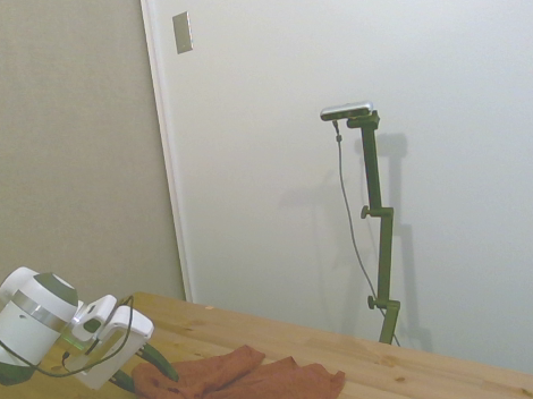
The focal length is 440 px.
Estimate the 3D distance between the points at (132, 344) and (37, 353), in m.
0.166
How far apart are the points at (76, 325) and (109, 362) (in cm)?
10.1
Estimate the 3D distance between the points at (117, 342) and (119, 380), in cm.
10.0
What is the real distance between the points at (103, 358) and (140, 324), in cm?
11.0
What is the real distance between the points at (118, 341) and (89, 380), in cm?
12.6
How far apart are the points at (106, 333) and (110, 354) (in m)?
0.050
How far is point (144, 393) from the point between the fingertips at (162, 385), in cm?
4.1
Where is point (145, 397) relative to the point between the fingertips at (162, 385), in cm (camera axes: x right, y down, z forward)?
-3.4, 2.4, 0.7
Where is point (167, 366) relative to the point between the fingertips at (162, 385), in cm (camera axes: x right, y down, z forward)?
1.1, -4.6, -3.1
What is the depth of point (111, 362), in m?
0.819
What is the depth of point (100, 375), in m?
0.841
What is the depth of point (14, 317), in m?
0.669
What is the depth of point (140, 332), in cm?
77.2
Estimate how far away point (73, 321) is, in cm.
77.4
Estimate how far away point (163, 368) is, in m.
0.816
